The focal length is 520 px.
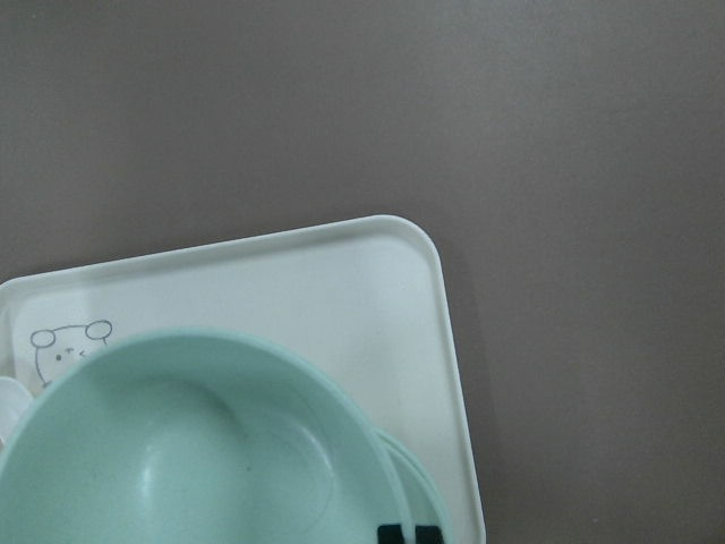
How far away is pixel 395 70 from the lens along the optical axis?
329 mm

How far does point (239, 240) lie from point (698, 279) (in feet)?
0.89

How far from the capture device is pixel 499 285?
0.31m

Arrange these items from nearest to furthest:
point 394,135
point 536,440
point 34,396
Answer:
1. point 536,440
2. point 394,135
3. point 34,396

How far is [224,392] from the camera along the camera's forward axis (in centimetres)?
22.0

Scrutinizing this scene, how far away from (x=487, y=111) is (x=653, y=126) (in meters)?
0.10

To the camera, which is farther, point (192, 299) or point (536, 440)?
point (192, 299)

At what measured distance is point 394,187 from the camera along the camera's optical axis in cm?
32.4

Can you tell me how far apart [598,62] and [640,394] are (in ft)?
0.64

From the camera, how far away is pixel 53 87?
0.36m

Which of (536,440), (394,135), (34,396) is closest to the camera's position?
(536,440)

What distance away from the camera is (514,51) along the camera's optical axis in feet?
1.05

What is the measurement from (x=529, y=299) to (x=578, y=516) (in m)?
0.13

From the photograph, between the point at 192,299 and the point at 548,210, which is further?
the point at 192,299

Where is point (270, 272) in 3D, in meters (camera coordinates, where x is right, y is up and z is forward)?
(-0.059, -0.001, 0.331)

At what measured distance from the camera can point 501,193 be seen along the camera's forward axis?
0.32 m

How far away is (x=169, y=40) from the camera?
1.153 ft

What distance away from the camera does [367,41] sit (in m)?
0.33

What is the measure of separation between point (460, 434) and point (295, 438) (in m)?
0.12

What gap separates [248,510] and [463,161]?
22.3cm

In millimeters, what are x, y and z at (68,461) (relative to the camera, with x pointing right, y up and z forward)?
(-111, -72, 196)

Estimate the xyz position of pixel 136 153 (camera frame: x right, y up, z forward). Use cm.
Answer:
(-15.2, 7.8, 35.0)

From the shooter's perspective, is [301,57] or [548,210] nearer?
[548,210]
